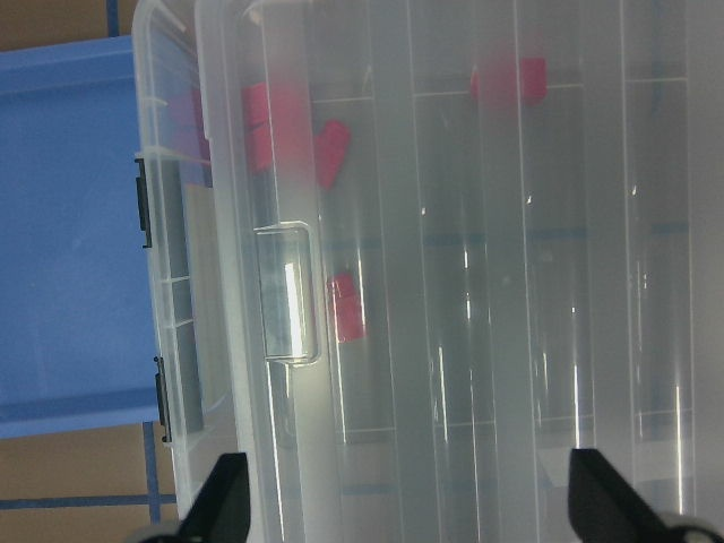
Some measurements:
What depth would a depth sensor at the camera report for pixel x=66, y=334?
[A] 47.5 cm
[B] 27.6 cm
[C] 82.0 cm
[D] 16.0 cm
[A]

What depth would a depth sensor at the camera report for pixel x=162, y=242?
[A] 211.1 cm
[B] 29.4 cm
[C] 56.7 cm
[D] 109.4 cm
[B]

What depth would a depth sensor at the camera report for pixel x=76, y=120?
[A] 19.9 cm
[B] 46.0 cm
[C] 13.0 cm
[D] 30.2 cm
[B]

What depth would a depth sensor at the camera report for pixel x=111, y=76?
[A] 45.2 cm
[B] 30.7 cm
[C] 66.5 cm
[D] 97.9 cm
[A]

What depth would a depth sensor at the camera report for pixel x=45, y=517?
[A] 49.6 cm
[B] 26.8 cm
[A]

